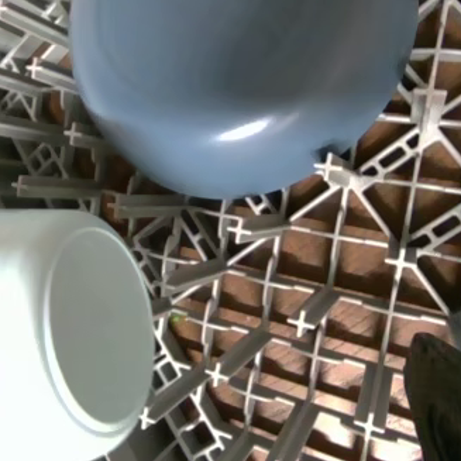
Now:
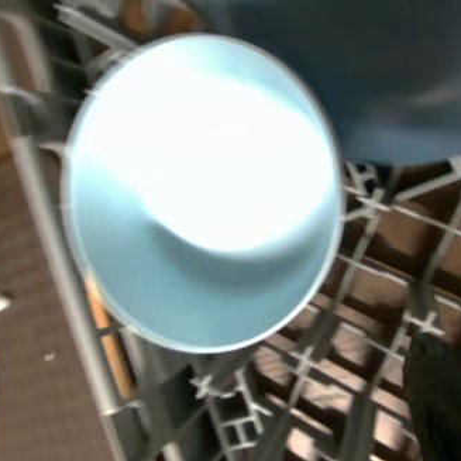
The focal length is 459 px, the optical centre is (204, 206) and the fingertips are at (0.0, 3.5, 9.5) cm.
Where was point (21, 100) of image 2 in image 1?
out of view
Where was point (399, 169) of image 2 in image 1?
[286, 194]
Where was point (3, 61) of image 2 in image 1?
out of view
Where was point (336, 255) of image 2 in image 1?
[251, 280]
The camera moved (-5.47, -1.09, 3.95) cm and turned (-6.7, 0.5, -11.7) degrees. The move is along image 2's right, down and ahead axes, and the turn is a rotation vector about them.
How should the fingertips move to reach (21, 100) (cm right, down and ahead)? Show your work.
In image 1: out of view, so can't triangulate
Estimated depth ~ 26.9 cm
Right of the camera = (x - centre x) * depth / focal length = (21 - 204) * 26.9 / 459 = -10.7 cm
Down from the camera = (y - centre y) * depth / focal length = (100 - 206) * 26.9 / 459 = -6.2 cm
Offset = (right, down, depth) - fingertips = (-10.7, -6.2, 26.9) - (0.0, 3.5, 9.5) = (-10.7, -9.7, 17.4) cm
Between the fingers? no
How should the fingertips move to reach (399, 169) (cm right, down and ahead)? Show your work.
In image 1: (286, 194)
Lens distortion: small
With the camera's turn undone = (286, 194) rotated by (6.7, -0.5, 11.7) degrees = (289, 157)
Shift in x = 289 - 399 = -110 px
Pixels from centre = 289 - 204 = 85 px
Depth = (focal length * move right - pixels from centre * move ahead) / shift = (459 * (-5.47) - 85 * 3.95) / (-110) = (-2510.73 - 335.75) / (-110) = -2846.48 / (-110) = 25.9 cm
Right of the camera = (x - centre x) * depth / focal length = (399 - 204) * 25.9 / 459 = 11.0 cm
Down from the camera = (y - centre y) * depth / focal length = (169 - 206) * 25.9 / 459 = -2.1 cm
Offset = (right, down, depth) - fingertips = (11.0, -2.1, 25.9) - (0.0, 3.5, 9.5) = (11.0, -5.6, 16.4) cm
Between the fingers? no
